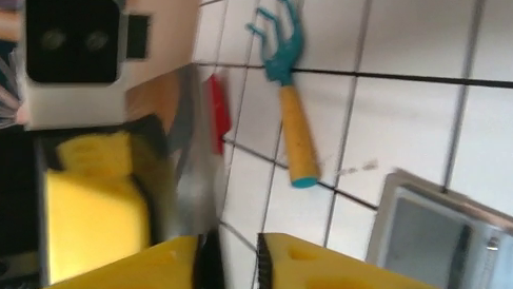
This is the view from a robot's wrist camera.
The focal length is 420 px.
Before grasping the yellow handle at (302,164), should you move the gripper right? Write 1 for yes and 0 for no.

1

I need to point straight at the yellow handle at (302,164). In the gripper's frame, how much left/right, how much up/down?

Right: 0.067 meters and down: 0.143 meters

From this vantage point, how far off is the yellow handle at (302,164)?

About 0.372 meters

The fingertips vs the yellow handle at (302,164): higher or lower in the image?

Lower

